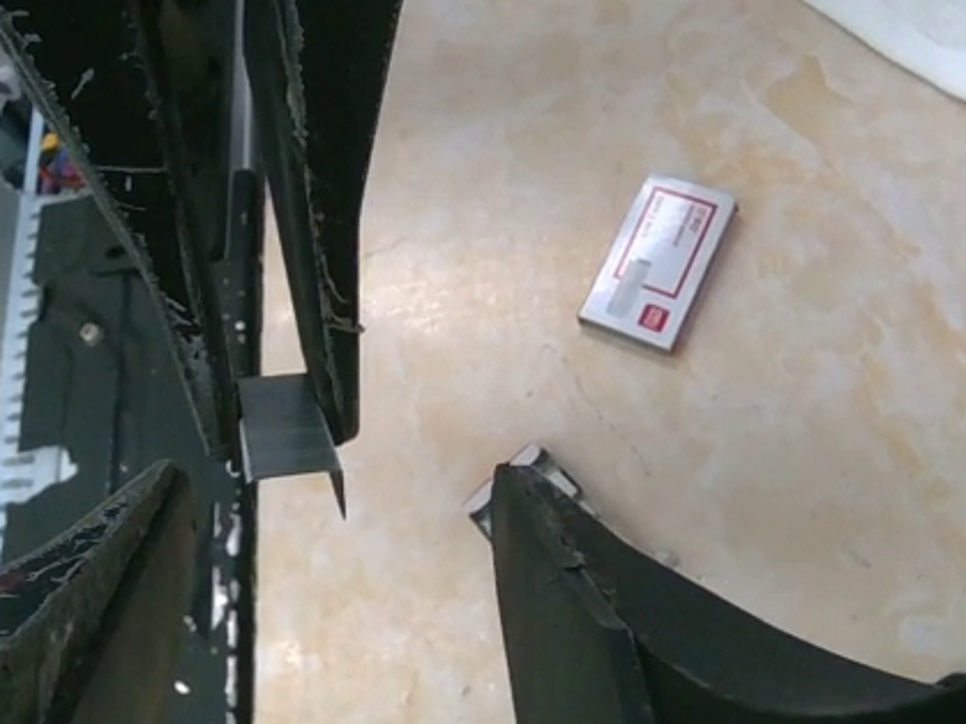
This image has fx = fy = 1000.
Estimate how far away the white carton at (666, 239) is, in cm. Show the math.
Actual size ≈ 6.8 cm
Edge pixels: (625, 335), (691, 183)
Apparent size = √((691 - 625)² + (335 - 183)²) = 166 px
Distance from the camera = focal length · actual size / apparent size = 1000 · 6.8 / 166 = 41.0 cm
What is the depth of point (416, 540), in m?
0.40
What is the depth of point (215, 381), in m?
0.14
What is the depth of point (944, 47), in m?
0.40
